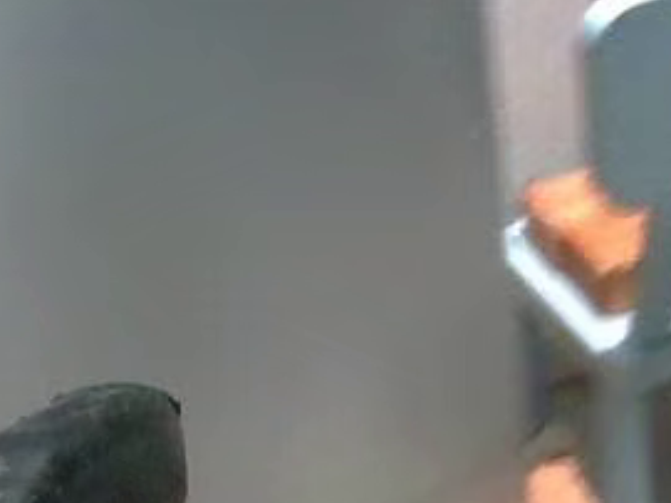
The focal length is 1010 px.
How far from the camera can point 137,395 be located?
0.095 m

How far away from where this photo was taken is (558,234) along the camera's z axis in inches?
40.75

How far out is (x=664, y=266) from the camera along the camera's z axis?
2.789ft

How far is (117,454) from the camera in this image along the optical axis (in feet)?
0.279
